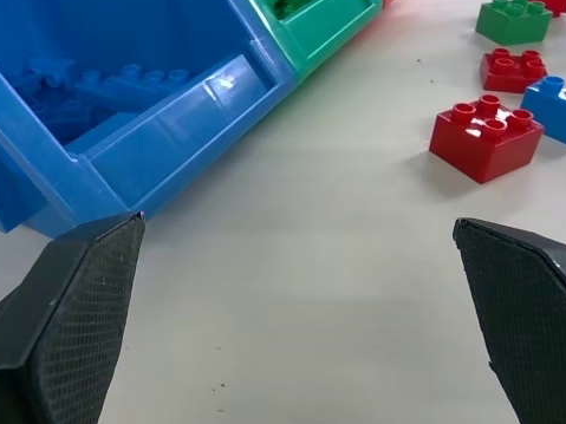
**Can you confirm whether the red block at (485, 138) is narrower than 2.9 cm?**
nope

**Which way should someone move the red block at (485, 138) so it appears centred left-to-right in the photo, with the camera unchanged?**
left

